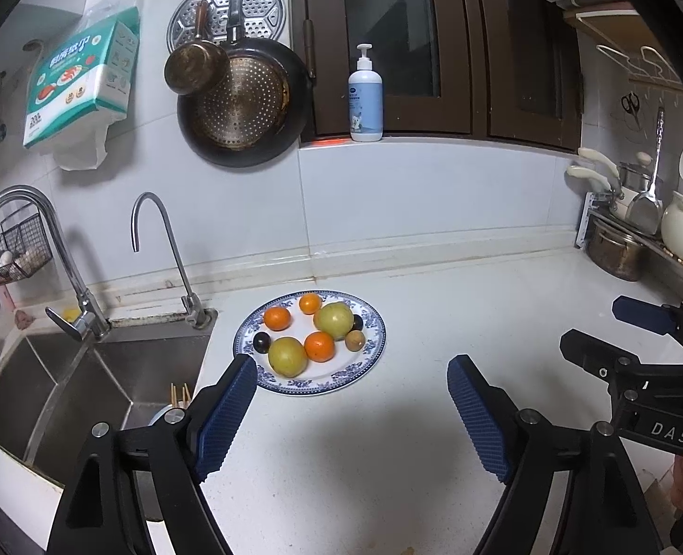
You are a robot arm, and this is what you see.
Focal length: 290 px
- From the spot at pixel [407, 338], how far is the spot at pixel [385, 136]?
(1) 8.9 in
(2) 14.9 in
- (2)
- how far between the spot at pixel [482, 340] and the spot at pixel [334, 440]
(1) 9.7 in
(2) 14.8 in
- (1)
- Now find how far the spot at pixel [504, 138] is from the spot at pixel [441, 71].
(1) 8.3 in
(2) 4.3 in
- (1)
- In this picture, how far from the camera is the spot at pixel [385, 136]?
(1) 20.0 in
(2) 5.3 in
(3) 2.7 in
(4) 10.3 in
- (1)
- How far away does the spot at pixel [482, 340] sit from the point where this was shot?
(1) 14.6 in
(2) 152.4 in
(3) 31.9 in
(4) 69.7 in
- (1)
